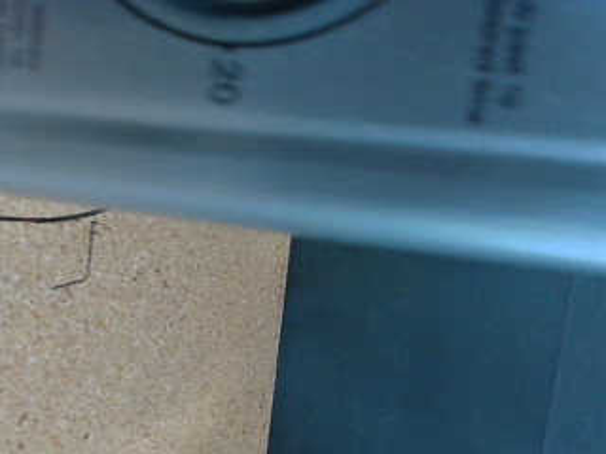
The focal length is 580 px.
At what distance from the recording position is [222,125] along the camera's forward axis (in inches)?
2.19

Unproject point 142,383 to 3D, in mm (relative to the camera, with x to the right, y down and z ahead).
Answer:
(-77, 72, 265)

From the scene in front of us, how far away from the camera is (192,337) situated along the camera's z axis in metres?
0.30

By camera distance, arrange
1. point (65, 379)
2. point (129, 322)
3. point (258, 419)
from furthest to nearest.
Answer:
point (258, 419) → point (129, 322) → point (65, 379)

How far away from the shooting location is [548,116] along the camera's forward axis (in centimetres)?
5.0

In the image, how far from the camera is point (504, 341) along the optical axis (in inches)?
15.25

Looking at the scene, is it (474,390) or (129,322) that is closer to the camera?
(129,322)

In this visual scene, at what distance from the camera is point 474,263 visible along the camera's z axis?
15.46 inches

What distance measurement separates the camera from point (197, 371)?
316 mm

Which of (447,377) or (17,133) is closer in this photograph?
(17,133)

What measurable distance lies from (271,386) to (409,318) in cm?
11.8

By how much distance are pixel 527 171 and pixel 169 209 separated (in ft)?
0.11

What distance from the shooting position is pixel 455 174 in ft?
0.17

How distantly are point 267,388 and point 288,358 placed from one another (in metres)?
0.03

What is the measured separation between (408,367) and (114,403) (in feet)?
0.74

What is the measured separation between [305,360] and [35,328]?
0.27 metres

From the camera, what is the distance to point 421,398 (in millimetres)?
409

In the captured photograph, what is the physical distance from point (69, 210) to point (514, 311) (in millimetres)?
290

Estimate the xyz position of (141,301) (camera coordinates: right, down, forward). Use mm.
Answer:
(-75, 34, 254)

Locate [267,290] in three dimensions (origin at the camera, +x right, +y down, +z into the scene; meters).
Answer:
(-0.031, 0.046, 0.401)

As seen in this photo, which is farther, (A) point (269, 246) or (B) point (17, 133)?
(A) point (269, 246)

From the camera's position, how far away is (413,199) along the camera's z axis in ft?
0.17

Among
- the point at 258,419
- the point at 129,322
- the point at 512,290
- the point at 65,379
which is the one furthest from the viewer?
the point at 258,419
